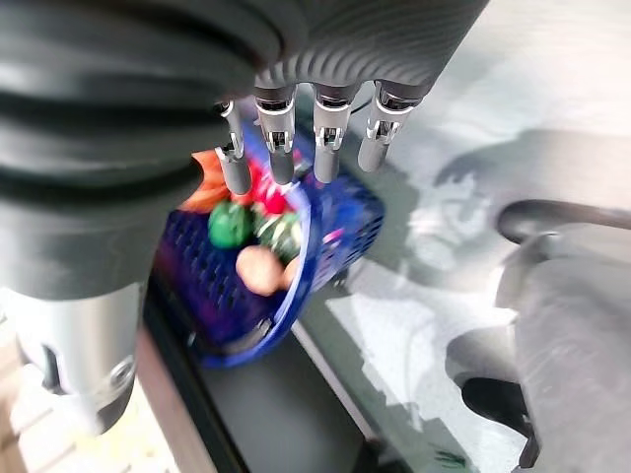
What depth would a depth sensor at the camera report for the surface at (120, 398)? Report lengths in inches. It's 2.8 inches away.
Estimate depth: the surface at (277, 148). Report lengths in inches. I'd estimate 6.2 inches.
Could you check which is nearer to the camera, the surface at (368, 334) or the surface at (448, 188)? That's the surface at (448, 188).
From the camera, how far is the surface at (350, 374)? Report lengths in inches. I'd estimate 28.8 inches.
Estimate depth: the surface at (606, 322). Report lengths in inches. Somewhere near 4.9 inches.
What's the distance between the surface at (606, 322) and the surface at (350, 374)? Report lengths in inches. Approximately 25.9 inches.
please estimate depth for the surface at (261, 221)
Report lengths in inches. Depth: 21.8 inches.
